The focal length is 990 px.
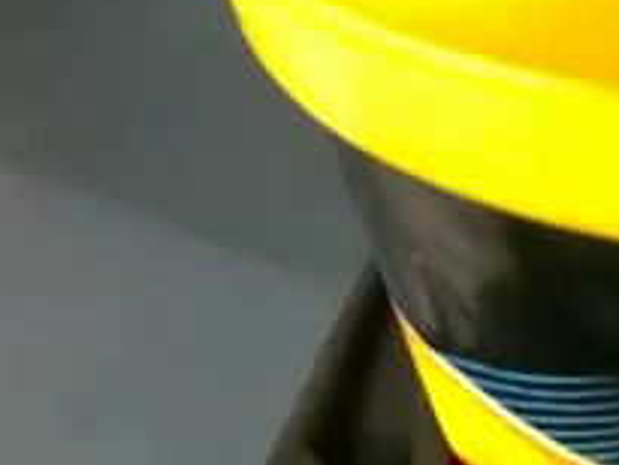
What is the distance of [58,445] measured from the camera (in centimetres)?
29.6

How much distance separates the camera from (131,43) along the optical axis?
1.269 ft

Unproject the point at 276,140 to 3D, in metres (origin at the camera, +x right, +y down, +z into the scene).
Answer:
(-0.009, -0.031, 0.349)

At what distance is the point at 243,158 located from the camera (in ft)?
1.138

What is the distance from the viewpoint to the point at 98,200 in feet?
1.133

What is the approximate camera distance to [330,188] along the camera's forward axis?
334 millimetres

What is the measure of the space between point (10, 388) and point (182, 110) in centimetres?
11.0

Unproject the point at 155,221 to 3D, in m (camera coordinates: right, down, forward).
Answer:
(-0.046, -0.003, 0.337)

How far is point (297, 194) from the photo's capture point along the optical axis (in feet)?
1.099

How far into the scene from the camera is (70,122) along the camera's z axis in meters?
0.367

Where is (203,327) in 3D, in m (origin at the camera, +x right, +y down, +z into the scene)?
(-0.029, 0.029, 0.311)

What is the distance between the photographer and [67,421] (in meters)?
0.300

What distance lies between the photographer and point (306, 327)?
305 mm
